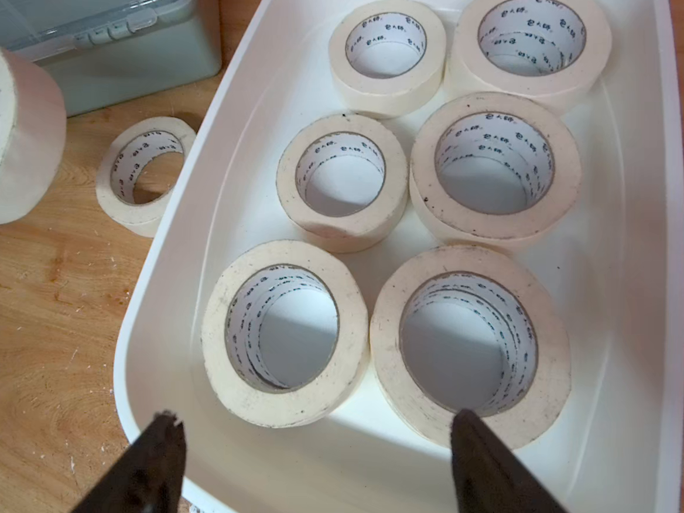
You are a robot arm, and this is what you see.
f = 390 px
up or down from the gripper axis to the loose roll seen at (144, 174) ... Down.
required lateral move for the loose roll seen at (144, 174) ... Left.
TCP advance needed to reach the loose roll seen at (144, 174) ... 34.7 cm.
